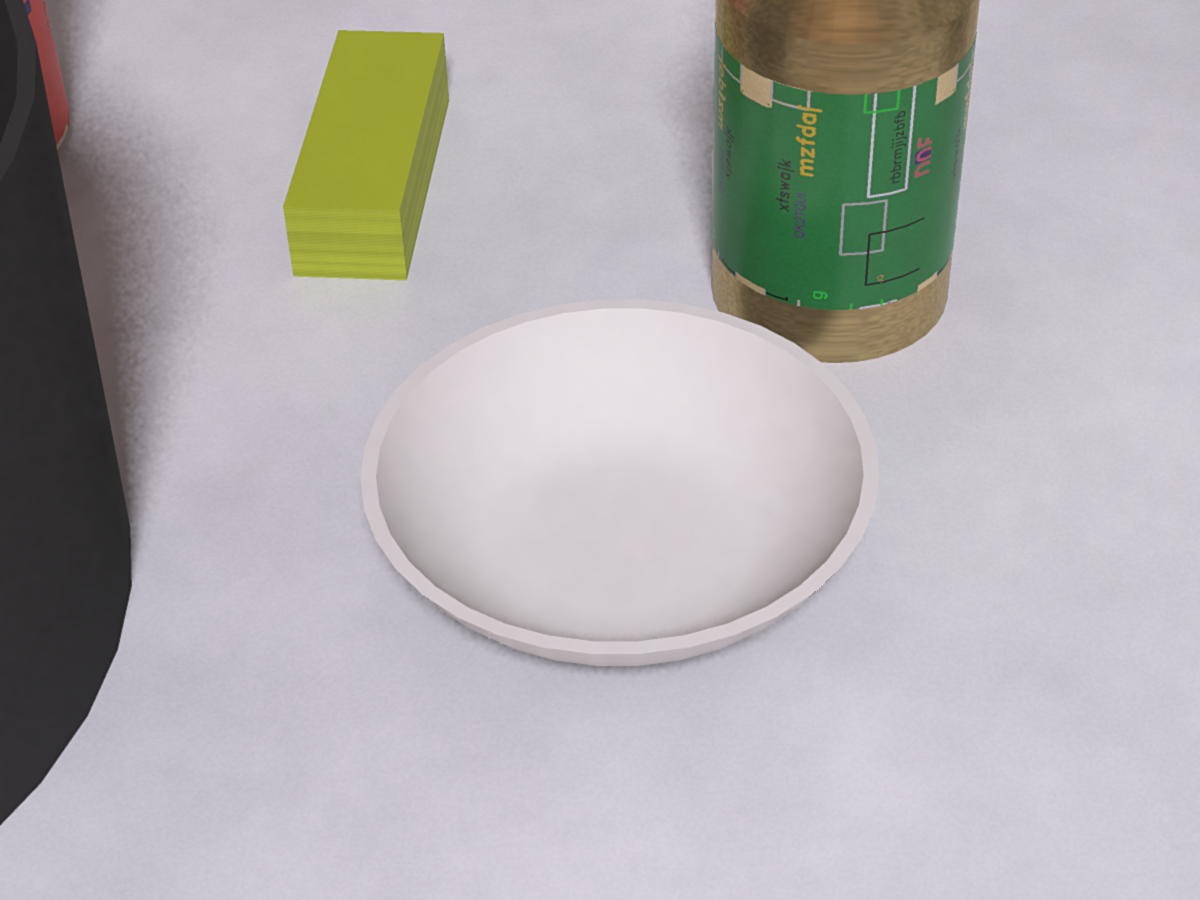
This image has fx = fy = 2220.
**Question:** Depth-wise, which is further back, the block at pixel (368, 156) or pixel (1033, 10)?
A) pixel (1033, 10)
B) the block at pixel (368, 156)
**Answer:** A)

**Question:** How much farther off is pixel (412, 268) than pixel (621, 598)?
A) 0.055 meters
B) 0.084 meters
**Answer:** B)

**Question:** From the camera, how far is the bowl at pixel (619, 480)?
A) 0.229 meters
B) 0.906 meters
C) 0.455 meters
**Answer:** C)

**Question:** Pixel (381, 695): more than 0.7 meters from the lens or not?
A) Yes
B) No
**Answer:** B)

**Question:** Find out if pixel (653, 579) is farther than 0.27 meters from the camera
A) No
B) Yes
**Answer:** B)

**Question:** Pixel (653, 579) to the block at pixel (368, 156), how far?
A) 0.138 meters
B) 0.069 meters
C) 0.276 meters
**Answer:** A)

